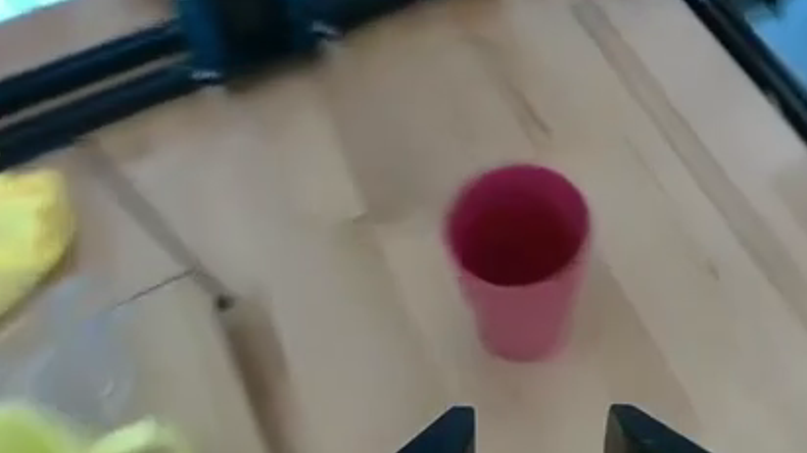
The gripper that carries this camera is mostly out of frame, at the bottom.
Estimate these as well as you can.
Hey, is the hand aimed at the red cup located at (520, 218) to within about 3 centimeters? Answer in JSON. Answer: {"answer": true}
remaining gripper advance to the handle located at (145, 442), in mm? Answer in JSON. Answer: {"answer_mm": 176}
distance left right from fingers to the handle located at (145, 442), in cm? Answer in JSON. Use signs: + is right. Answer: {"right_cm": -17.8}
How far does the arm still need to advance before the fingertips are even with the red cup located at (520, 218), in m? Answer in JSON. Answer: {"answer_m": 0.266}
